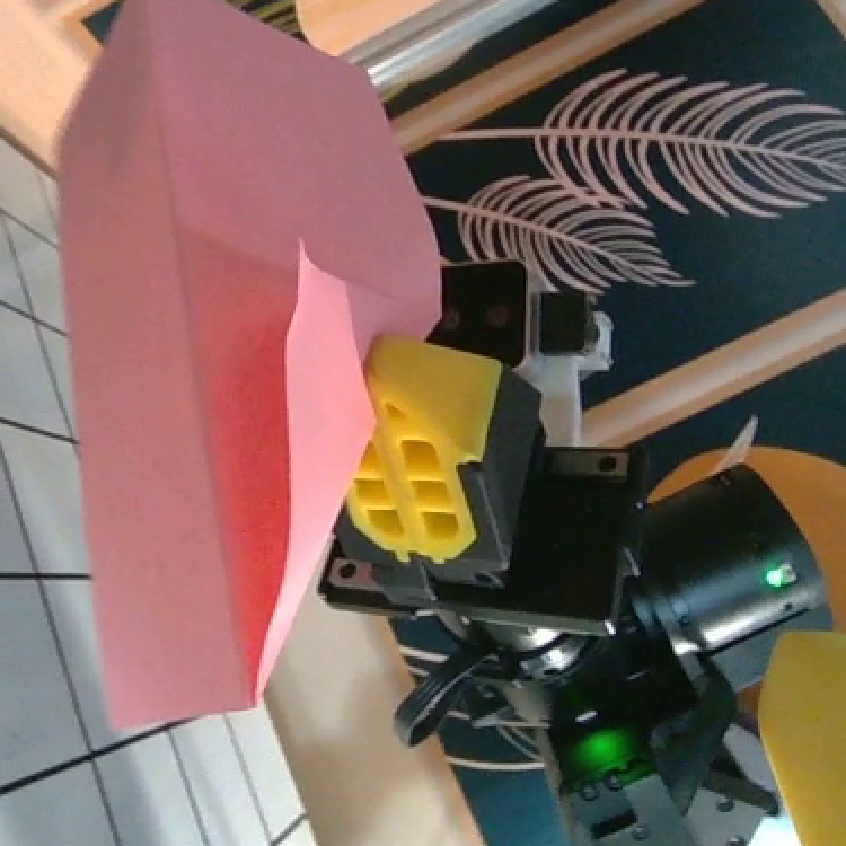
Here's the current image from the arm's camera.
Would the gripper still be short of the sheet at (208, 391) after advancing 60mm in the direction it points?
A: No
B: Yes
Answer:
B: Yes
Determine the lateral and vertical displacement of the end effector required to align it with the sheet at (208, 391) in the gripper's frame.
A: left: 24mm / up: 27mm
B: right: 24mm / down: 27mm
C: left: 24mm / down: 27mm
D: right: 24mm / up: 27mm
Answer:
C: left: 24mm / down: 27mm
